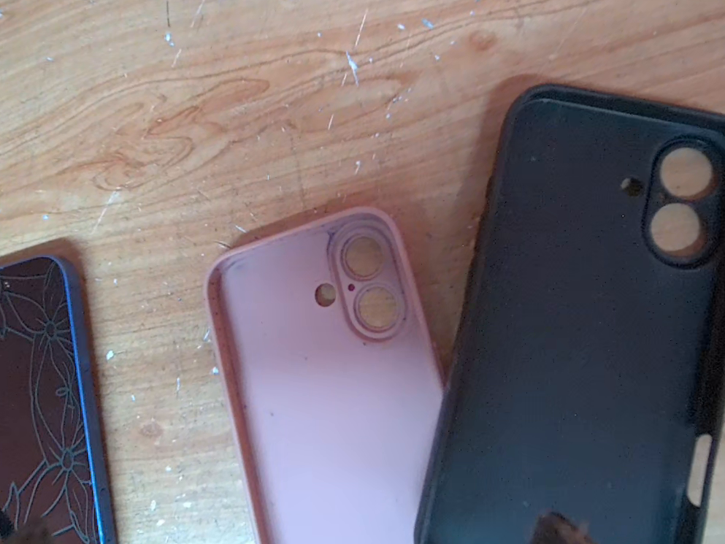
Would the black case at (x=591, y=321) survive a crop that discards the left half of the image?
Yes
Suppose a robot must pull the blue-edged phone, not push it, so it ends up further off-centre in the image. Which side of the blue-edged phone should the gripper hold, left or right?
Left
